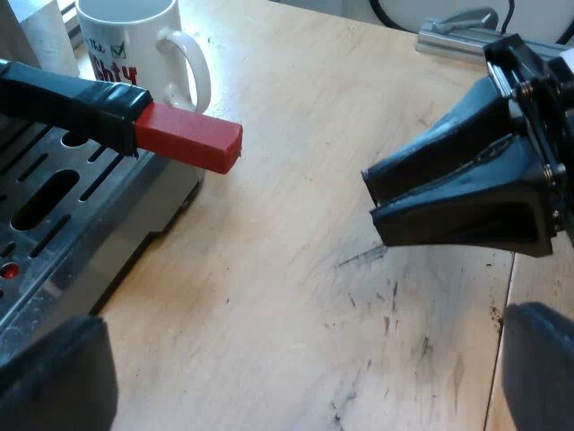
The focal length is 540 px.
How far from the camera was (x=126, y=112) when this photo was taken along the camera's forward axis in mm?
244

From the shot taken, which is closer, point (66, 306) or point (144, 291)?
point (66, 306)

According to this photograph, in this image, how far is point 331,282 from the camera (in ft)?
1.255

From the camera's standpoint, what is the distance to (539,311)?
0.111 metres

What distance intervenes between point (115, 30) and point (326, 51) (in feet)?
0.772

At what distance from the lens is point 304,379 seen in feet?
1.097

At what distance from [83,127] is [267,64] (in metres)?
0.338

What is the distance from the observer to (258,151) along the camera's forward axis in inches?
18.60

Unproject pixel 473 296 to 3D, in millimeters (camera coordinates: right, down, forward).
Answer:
(124, 47, 378)

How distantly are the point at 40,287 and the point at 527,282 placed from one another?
0.317 metres

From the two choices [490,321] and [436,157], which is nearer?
[436,157]

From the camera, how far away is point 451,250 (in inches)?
15.96

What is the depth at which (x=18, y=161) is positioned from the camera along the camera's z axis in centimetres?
37.1

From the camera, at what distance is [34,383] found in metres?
0.087

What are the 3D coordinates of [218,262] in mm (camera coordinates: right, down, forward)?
(-55, 24, 391)

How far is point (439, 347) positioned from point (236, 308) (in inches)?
5.31

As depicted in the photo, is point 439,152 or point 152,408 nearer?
point 439,152
